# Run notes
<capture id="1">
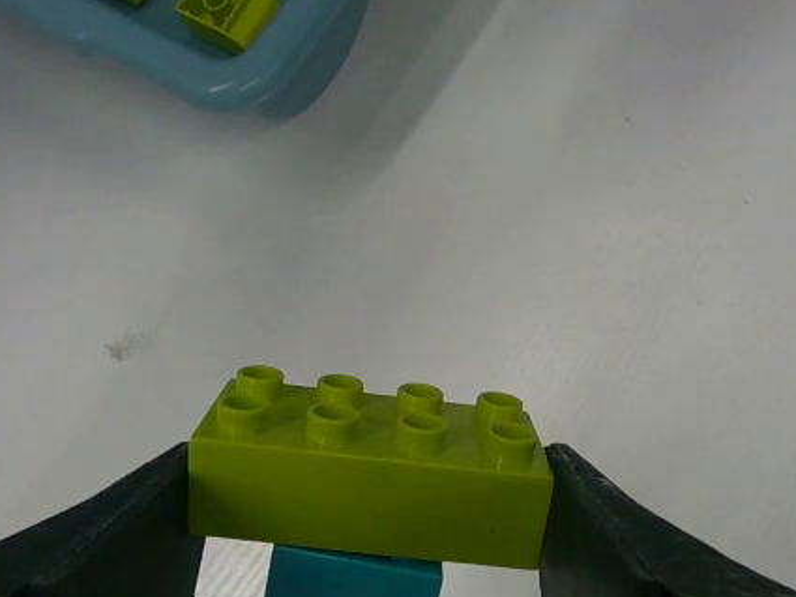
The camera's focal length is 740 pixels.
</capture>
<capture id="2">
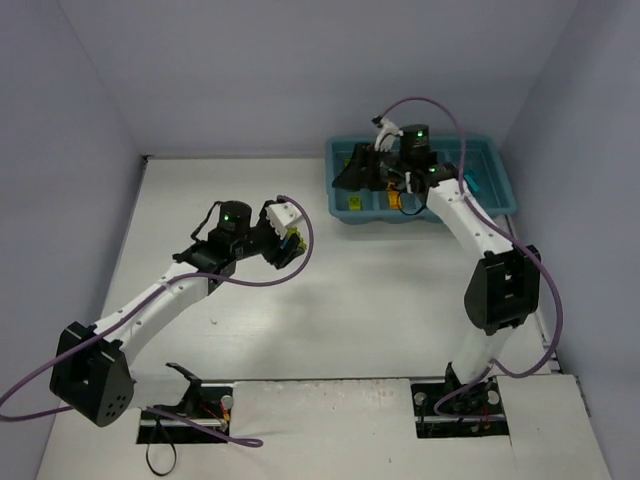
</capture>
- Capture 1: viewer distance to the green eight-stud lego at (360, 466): 0.12 metres
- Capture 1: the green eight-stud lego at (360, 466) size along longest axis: 0.06 metres
